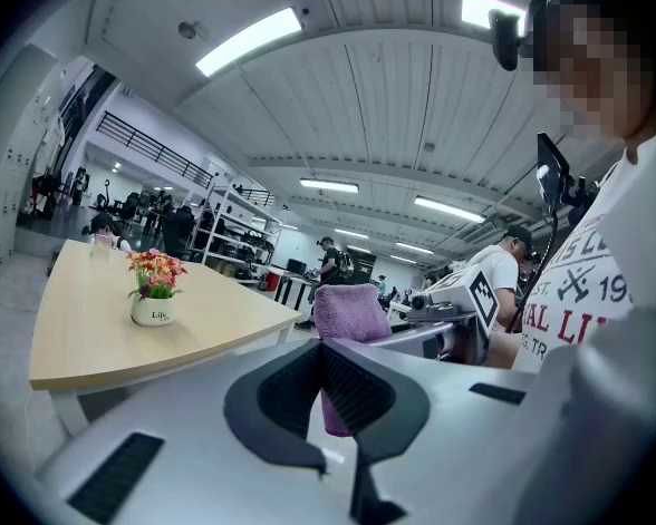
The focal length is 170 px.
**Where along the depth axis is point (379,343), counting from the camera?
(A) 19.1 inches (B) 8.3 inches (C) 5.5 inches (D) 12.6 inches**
(C) 5.5 inches

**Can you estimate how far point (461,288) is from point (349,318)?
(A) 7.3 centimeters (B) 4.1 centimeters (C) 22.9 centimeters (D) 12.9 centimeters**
(D) 12.9 centimeters

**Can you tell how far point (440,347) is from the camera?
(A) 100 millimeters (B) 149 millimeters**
(B) 149 millimeters

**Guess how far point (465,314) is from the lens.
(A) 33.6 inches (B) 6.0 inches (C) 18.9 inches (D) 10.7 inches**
(B) 6.0 inches

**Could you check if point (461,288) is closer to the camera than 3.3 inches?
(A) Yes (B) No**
(B) No

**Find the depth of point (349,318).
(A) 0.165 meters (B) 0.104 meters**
(A) 0.165 meters

